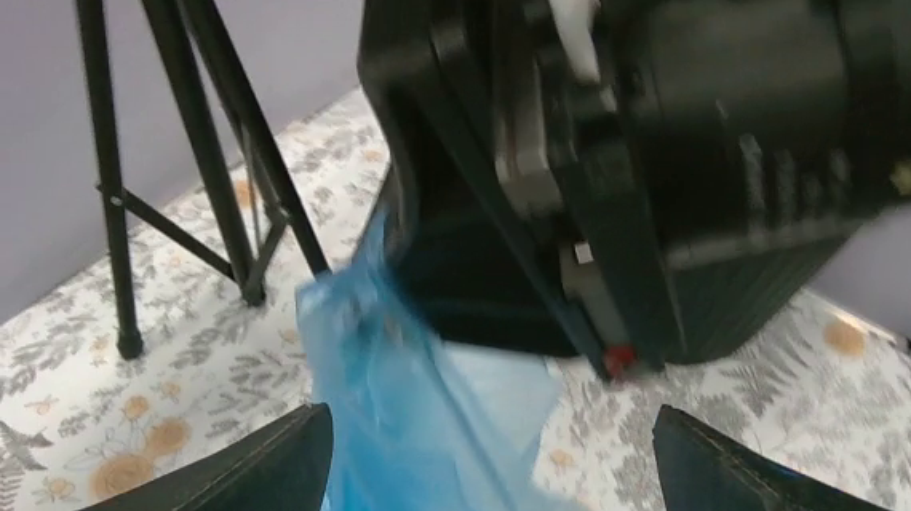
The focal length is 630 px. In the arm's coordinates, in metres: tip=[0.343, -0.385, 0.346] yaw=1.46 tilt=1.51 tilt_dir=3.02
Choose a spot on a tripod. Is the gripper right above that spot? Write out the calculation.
Tripod: at (182, 13)
Spot straight below the gripper: (493, 421)
Error right in the image ~ -0.159 m
Error up in the image ~ 0.255 m
Image right, in the arm's axes = (cos(yaw), sin(yaw)) = (cos(1.46), sin(1.46)) = (0.111, 0.994)
Image up, in the arm's axes = (-sin(yaw), cos(yaw)) = (-0.994, 0.111)
Move = error right * image right + error up * image up = -0.159 * (0.111, 0.994) + 0.255 * (-0.994, 0.111) = (-0.271, -0.130) m
Goal = tip + move = (0.343, -0.385) + (-0.271, -0.130) = (0.072, -0.515) m
Distance to move = sqrt((-0.271)**2 + (-0.130)**2) = 0.301 m
Lined up (within 0.02 m)? 0.301 >= 0.02, so no
